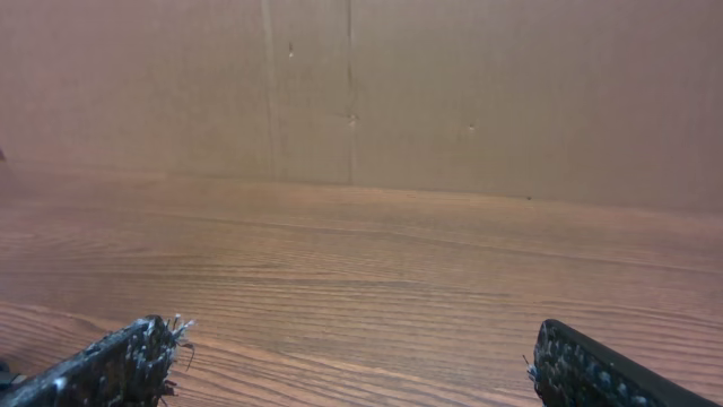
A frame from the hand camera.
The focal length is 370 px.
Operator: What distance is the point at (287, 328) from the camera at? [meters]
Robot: Depth: 0.347 meters.
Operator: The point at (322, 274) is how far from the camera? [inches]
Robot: 16.6 inches, roughly.
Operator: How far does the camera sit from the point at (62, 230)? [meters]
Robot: Around 0.533 meters.
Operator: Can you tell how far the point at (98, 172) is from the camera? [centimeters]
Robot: It's 75.1 centimeters away.
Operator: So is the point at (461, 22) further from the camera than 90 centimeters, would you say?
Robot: Nope
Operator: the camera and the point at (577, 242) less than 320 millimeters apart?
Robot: Nope
